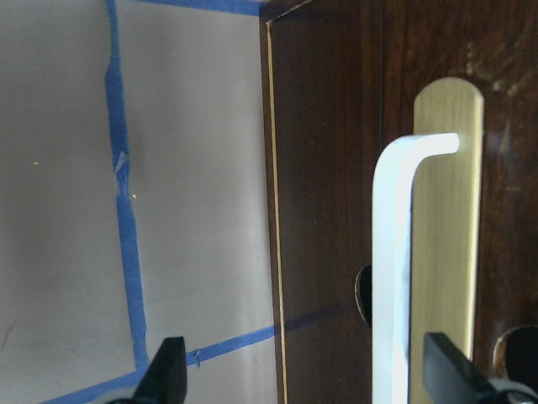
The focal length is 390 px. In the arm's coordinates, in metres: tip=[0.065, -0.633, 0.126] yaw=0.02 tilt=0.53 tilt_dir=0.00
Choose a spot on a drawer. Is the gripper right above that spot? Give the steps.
Drawer: pixel (336, 168)
Spot straight below the gripper: (195, 268)
Offset right in the picture ≈ 0.057 m
Offset up in the picture ≈ 0.069 m
Picture right, in the arm's axes = (cos(yaw), sin(yaw)) = (cos(0.02), sin(0.02)) = (1.000, 0.020)
Picture up, in the arm's axes = (-sin(yaw), cos(yaw)) = (-0.020, 1.000)
Move = offset right × picture right + offset up × picture up = 0.057 × (1.000, 0.020) + 0.069 × (-0.020, 1.000) = (0.056, 0.070) m
Goal = tip + move = (0.065, -0.633) + (0.056, 0.070) = (0.121, -0.563) m
Length of the move = √(0.056² + 0.070²) = 0.090 m
Lined up (within 0.02 m)? 0.090 ≥ 0.02, so no
